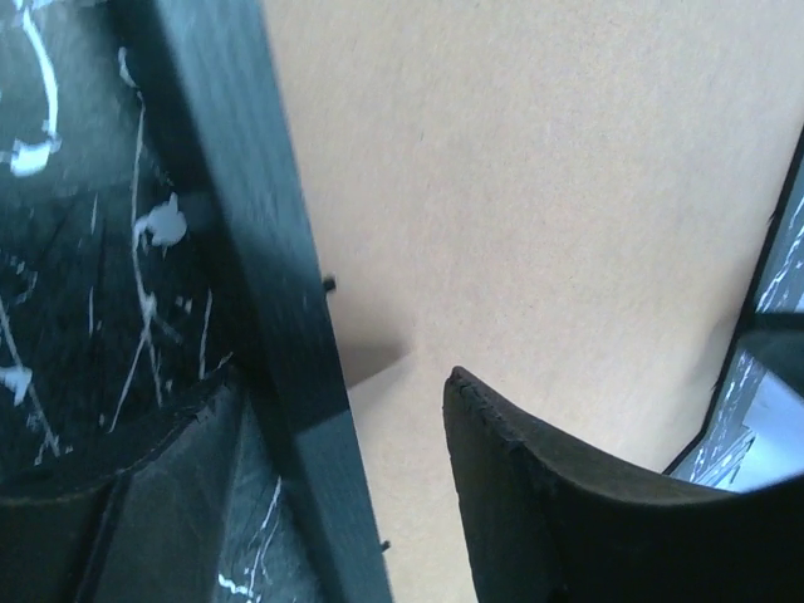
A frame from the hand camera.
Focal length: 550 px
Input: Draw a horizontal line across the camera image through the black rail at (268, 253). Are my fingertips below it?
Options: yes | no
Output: yes
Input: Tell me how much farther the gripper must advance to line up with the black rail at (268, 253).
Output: 5 mm
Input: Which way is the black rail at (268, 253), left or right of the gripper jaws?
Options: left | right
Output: left
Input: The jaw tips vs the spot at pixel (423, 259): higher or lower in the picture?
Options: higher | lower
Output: lower
